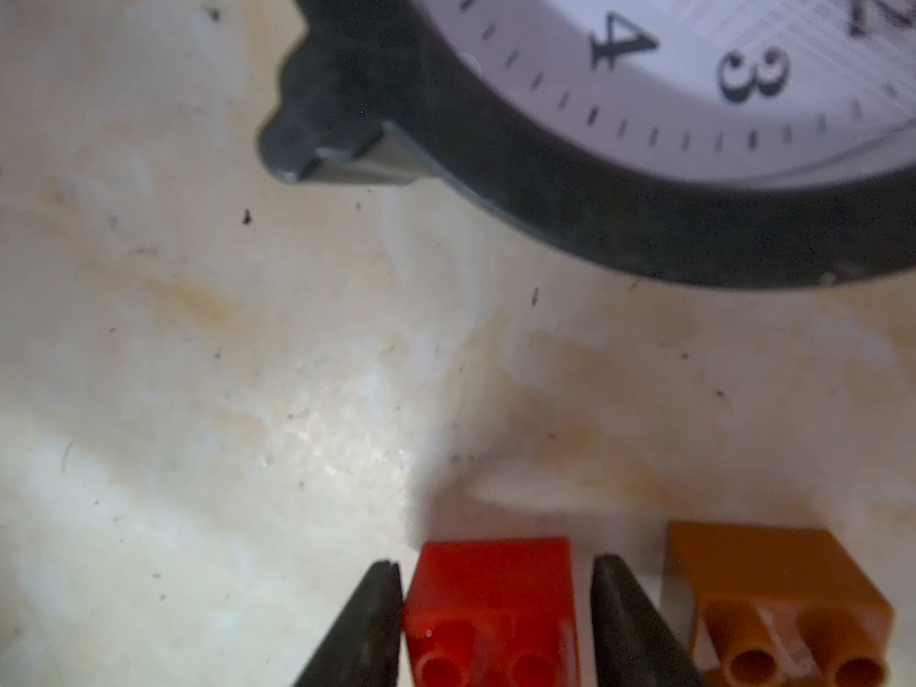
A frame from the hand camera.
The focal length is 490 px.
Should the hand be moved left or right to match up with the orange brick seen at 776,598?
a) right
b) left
a) right
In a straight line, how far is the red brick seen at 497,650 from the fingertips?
0.9 cm
